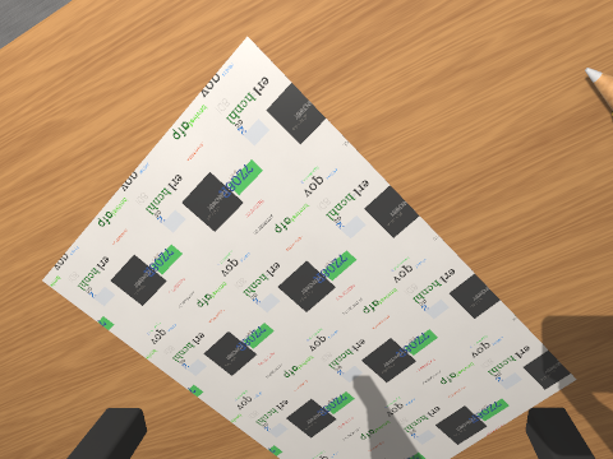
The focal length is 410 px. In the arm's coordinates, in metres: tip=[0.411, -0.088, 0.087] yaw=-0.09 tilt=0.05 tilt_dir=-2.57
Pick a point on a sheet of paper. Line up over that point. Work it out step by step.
Sheet of paper: at (300, 286)
Spot straight below the gripper: (363, 223)
Gap right in the image ≈ -0.040 m
Gap up in the image ≈ -0.044 m
Image right, in the arm's axes = (cos(yaw), sin(yaw)) = (cos(-0.09), sin(-0.09)) = (0.996, -0.090)
Image up, in the arm's axes = (-sin(yaw), cos(yaw)) = (0.090, 0.996)
Move = gap right × image right + gap up × image up = -0.040 × (0.996, -0.090) + (-0.044) × (0.090, 0.996) = (-0.044, -0.040) m
Target = tip + move = (0.411, -0.088) + (-0.044, -0.040) = (0.367, -0.128) m
Distance to move = √((-0.044)² + (-0.040)²) = 0.059 m
Lined up before moving (within 0.02 m)? 0.059 ≥ 0.02, so no
